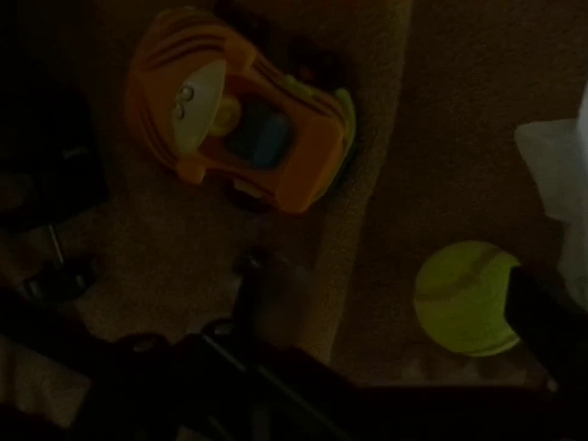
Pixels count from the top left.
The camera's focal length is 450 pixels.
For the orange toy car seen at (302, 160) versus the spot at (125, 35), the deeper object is the spot at (125, 35).
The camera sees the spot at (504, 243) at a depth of 26.0 centimeters.
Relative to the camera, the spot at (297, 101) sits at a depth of 21.0 centimeters.
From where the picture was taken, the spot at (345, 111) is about 22.5 centimeters away.
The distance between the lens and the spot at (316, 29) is 23.3 centimeters.
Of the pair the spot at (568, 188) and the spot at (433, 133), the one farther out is the spot at (433, 133).
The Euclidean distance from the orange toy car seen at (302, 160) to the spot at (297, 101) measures 2.7 centimeters.
